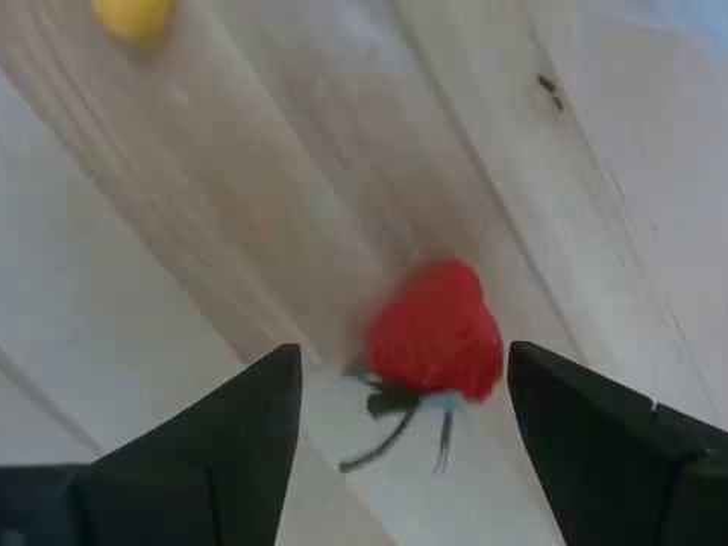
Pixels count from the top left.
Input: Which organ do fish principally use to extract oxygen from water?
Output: Fish principally use their gills to extract oxygen from water.
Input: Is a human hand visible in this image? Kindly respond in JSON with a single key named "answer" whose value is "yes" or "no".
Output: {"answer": "no"}
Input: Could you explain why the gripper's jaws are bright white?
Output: The gripper's jaws are in fact black or very dark, not bright white.
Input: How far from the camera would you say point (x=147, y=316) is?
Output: ~12.0 centimetres
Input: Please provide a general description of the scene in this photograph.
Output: The photograph looks past two dark gripper jaws toward a pale surface marked with diagonal lines and brownish bands. A red, strawberry-like object with dark green stem-like parts lies between the jaws, and part of a yellow object appears near the upper left. The image is somewhat blurry, and a small dark mark is visible toward the upper right.
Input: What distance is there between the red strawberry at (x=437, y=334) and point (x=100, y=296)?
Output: ~8.2 centimetres
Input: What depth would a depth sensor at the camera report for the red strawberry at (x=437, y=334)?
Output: ~12.4 centimetres
